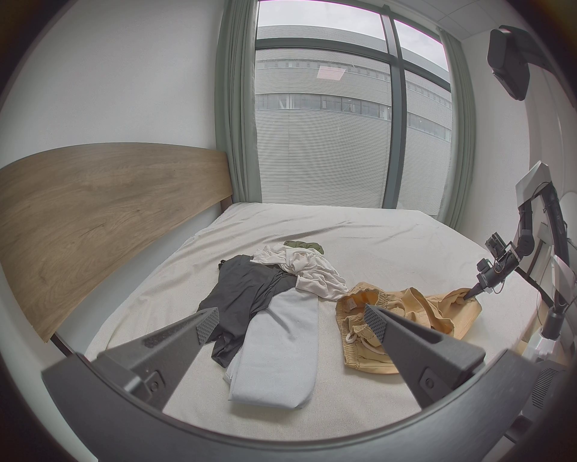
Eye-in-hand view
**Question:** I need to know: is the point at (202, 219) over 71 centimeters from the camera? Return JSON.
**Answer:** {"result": true}

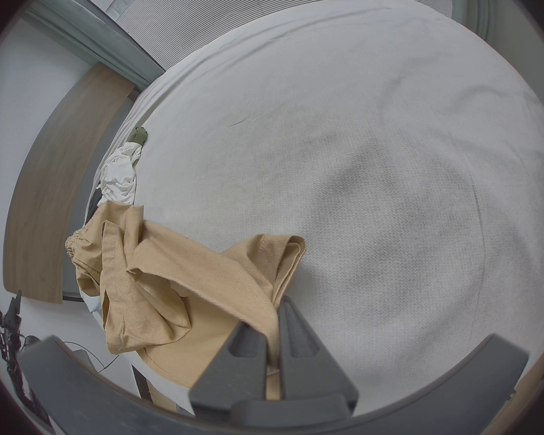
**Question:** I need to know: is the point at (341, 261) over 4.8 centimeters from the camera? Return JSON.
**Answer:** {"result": true}

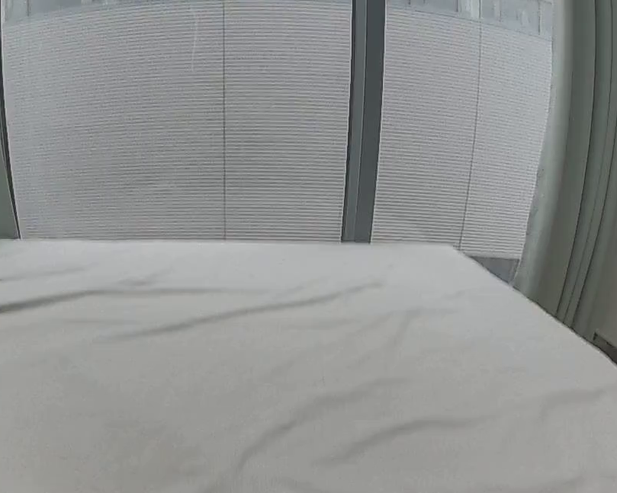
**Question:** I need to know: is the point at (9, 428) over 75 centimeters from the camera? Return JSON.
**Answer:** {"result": false}

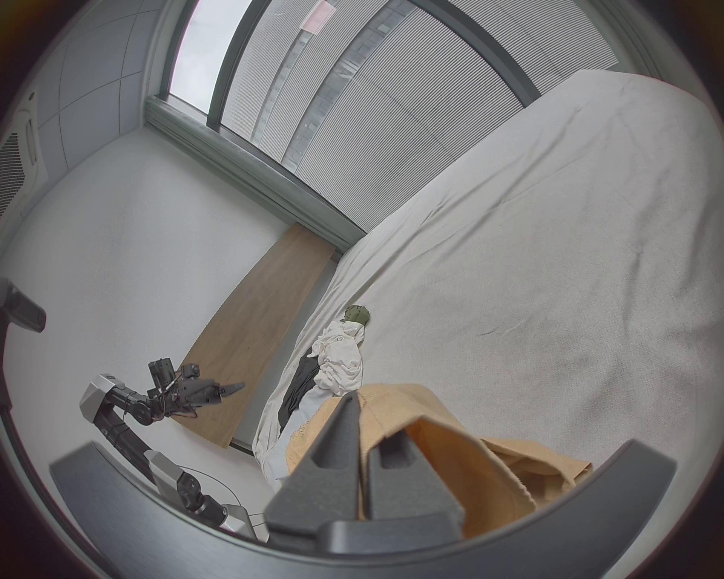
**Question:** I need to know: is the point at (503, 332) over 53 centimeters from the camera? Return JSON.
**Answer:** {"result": false}

